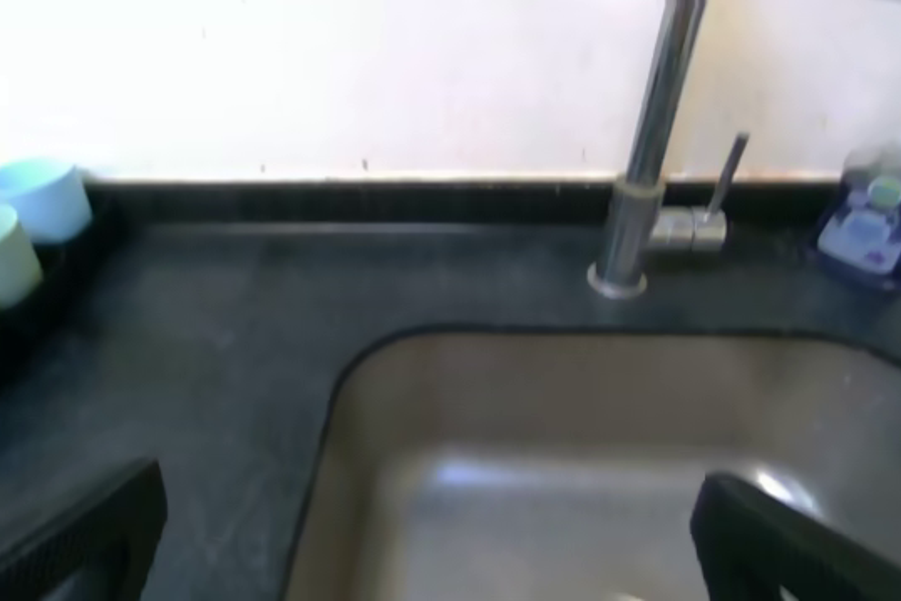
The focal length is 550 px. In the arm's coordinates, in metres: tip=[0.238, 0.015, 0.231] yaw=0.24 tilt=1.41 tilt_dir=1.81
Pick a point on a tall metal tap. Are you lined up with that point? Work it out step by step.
Tall metal tap: at (659, 149)
Spot straight below the gripper: below the picture
Offset right in the picture ≈ 0.132 m
Offset up in the picture ≈ 0.300 m
Picture right, in the arm's axes = (cos(yaw), sin(yaw)) = (cos(0.24), sin(0.24)) = (0.971, 0.238)
Picture up, in the arm's axes = (-sin(yaw), cos(yaw)) = (-0.238, 0.971)
Move = offset right × picture right + offset up × picture up = 0.132 × (0.971, 0.238) + 0.300 × (-0.238, 0.971) = (0.057, 0.323) m
New position = tip + move = (0.238, 0.015) + (0.057, 0.323) = (0.295, 0.338) m
Length of the move = √(0.057² + 0.323²) = 0.328 m
Lined up (within 0.02 m)? 0.328 ≥ 0.02, so no
